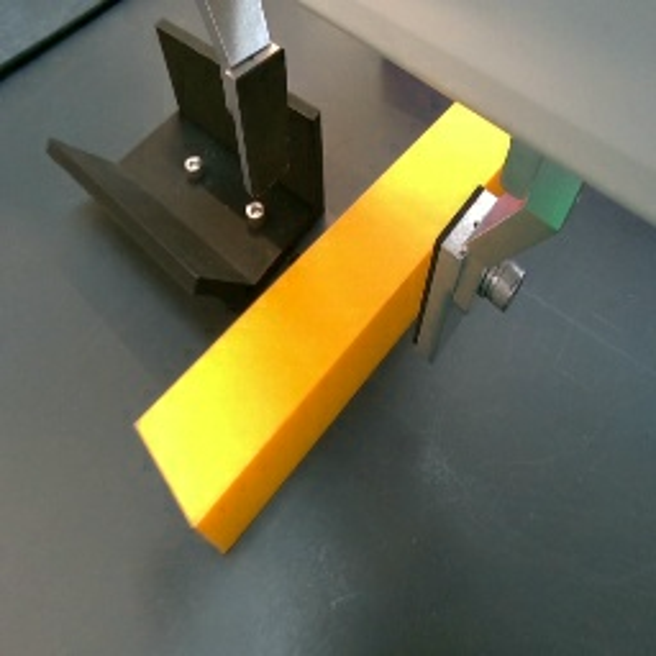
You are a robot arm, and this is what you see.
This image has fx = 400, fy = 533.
> What depth would a depth sensor at the camera report for the spot at pixel (121, 544)? Measure in m.
0.158 metres.
> The spot at pixel (16, 201) to the spot at pixel (239, 598), how far? Measure in m.
0.230 metres.
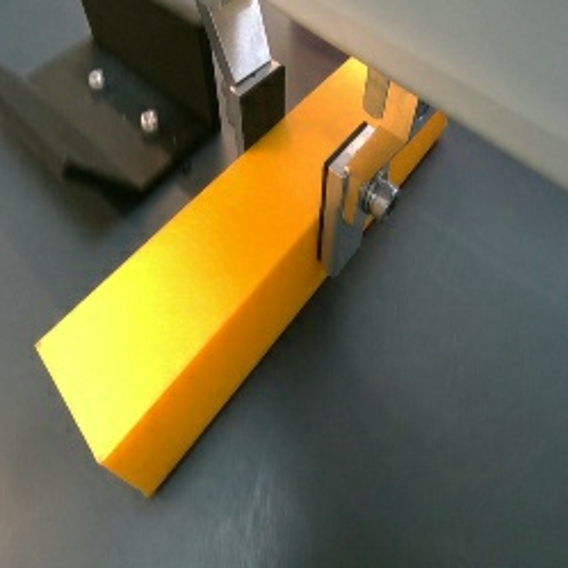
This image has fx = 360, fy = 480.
> What depth would a depth sensor at the camera report for the spot at pixel (213, 302)? Measure in m.
0.107 metres.
> The spot at pixel (213, 302) to the spot at pixel (329, 471), how far? Measure in m.
0.062 metres.
